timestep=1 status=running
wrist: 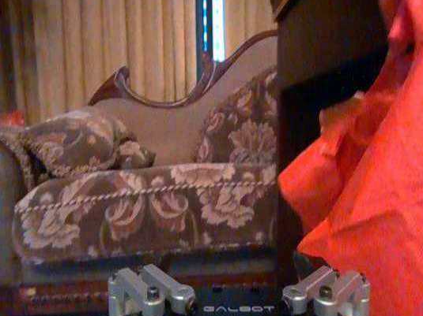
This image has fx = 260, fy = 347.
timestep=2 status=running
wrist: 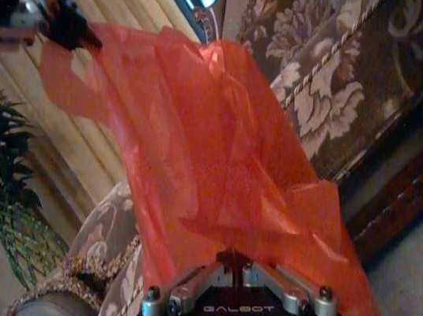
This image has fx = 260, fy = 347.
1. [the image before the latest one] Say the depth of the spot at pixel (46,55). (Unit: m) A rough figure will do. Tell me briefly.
2.3 metres.
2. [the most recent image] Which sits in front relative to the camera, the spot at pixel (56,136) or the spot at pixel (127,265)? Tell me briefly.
The spot at pixel (127,265).
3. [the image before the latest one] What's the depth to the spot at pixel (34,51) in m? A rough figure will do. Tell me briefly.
I'd estimate 2.3 metres.
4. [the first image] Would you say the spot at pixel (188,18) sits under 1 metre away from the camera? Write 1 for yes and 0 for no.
0
